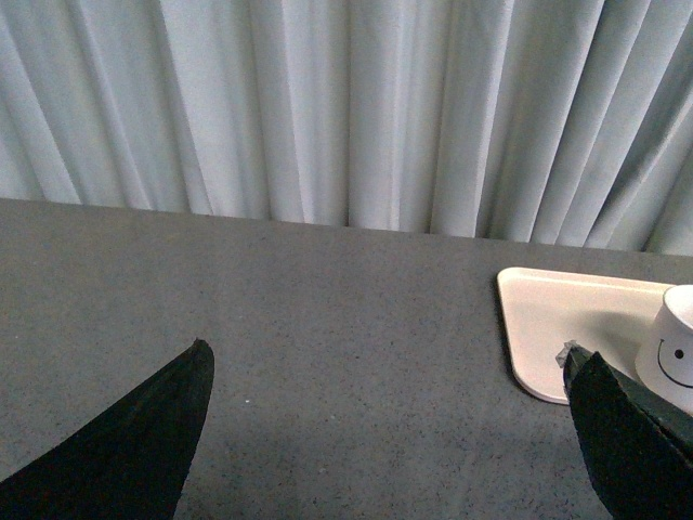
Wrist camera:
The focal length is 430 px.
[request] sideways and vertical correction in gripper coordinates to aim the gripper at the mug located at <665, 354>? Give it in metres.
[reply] 0.278 to the right, 0.191 down
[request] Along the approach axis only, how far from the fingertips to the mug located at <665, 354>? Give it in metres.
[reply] 0.215
